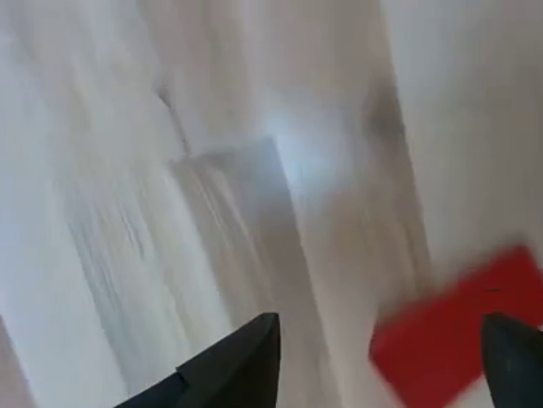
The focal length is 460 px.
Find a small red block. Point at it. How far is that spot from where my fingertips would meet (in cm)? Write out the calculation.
Where the fingertips would meet: pixel (379, 336), depth ≈ 11.0 cm
Small red block: pixel (464, 333), depth ≈ 15.4 cm
Ahead = object depth - fingertip depth = 15.4 - 11.0 = 4.4 cm
Right of the fingertips ≈ 3.3 cm
Down from the fingertips ≈ 0.7 cm
Total distance = sqrt(ahead^2 + right^2 + down^2) = sqrt(4.4^2 + 3.3^2 + 0.7^2) = 5.5 cm
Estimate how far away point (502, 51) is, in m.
0.142
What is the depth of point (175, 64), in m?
0.156
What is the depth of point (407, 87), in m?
0.148
